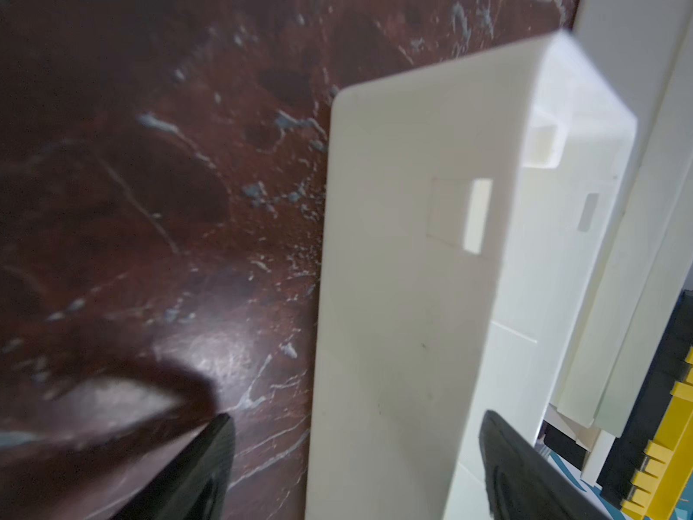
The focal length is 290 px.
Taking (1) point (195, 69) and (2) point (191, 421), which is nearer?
(1) point (195, 69)

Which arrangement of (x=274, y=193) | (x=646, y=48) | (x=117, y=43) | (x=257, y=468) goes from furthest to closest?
(x=646, y=48), (x=257, y=468), (x=274, y=193), (x=117, y=43)

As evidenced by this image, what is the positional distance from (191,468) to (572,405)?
0.767ft

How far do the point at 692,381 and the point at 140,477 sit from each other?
0.67m

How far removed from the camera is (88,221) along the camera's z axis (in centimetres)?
6.8

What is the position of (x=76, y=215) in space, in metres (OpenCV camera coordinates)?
(-0.060, -0.009, 0.067)

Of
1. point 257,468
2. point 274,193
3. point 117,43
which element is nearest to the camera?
point 117,43

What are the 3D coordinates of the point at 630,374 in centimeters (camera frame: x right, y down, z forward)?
(17.9, 6.7, 17.7)

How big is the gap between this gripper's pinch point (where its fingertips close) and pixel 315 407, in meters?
0.04

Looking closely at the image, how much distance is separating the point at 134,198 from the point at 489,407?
0.574 feet

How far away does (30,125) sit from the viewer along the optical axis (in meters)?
0.06

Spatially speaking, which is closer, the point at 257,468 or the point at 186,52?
the point at 186,52

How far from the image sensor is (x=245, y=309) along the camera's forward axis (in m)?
0.10

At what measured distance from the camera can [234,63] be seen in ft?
0.25

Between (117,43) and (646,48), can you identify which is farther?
(646,48)

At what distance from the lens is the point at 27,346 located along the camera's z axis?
0.07 metres

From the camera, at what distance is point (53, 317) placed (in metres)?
0.07

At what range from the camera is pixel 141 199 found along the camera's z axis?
7.3 cm

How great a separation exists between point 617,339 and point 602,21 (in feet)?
0.60

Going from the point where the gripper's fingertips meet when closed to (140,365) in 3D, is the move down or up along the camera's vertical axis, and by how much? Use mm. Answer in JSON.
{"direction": "up", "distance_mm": 23}

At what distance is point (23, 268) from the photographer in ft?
0.21

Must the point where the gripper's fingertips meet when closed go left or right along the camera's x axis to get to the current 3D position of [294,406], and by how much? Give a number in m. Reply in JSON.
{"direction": "left", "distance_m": 0.025}

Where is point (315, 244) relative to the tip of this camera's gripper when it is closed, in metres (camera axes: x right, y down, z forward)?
(-0.014, -0.056, 0.013)

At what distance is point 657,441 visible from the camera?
1.451 feet

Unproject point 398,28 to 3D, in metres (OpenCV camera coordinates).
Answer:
(0.019, -0.078, 0.105)

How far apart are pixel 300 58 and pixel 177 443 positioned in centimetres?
11.9
